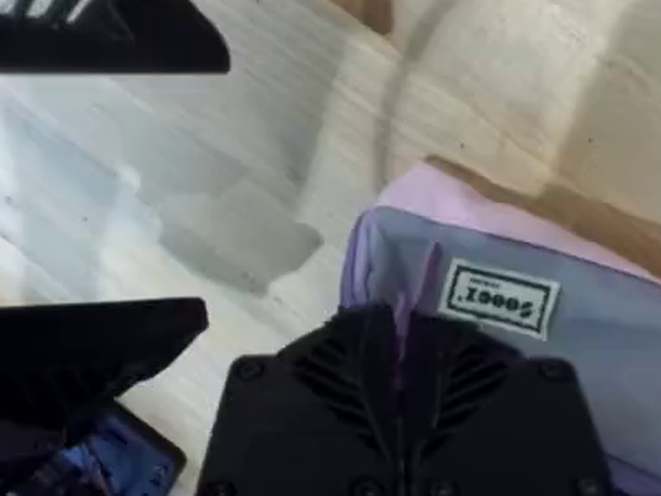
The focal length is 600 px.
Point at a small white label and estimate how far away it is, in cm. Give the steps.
Location: (498, 300)
Opposite edges: (444, 282), (550, 311)
Size in pixels = √((550 - 444)² + (311 - 282)²) = 110 px
Physical size ≈ 3.8 cm
Distance from the camera = focal length × physical size / size in pixels = 600 × 3.8 / 110 = 20.7 cm
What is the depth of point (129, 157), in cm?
29.9
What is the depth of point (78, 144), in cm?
30.6
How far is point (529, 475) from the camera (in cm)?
11.5
